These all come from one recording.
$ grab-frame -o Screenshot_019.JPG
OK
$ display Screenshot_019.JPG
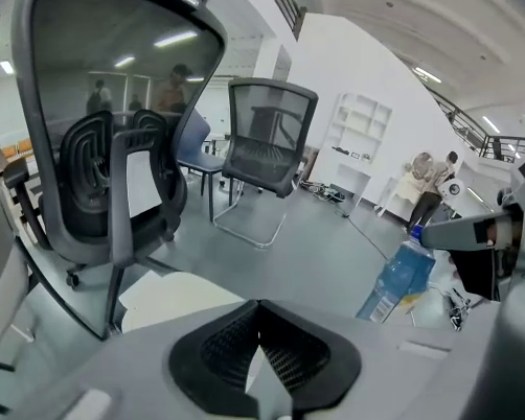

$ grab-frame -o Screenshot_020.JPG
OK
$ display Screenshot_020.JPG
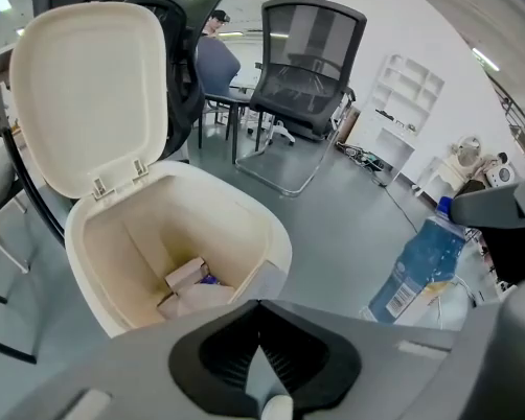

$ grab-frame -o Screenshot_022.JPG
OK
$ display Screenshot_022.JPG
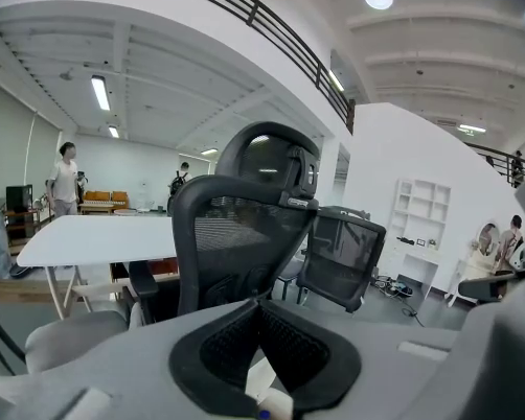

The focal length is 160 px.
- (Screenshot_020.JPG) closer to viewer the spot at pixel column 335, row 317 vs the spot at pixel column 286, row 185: the spot at pixel column 335, row 317
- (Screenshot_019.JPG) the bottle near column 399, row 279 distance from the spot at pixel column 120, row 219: 53.7 cm
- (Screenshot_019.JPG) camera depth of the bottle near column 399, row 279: 14.4 cm
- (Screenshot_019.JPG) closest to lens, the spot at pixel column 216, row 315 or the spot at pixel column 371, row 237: the spot at pixel column 216, row 315
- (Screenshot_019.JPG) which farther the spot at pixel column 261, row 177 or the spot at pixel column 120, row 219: the spot at pixel column 261, row 177
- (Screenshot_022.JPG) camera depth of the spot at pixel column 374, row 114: 285.6 cm
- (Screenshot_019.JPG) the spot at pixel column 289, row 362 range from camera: 6.8 cm
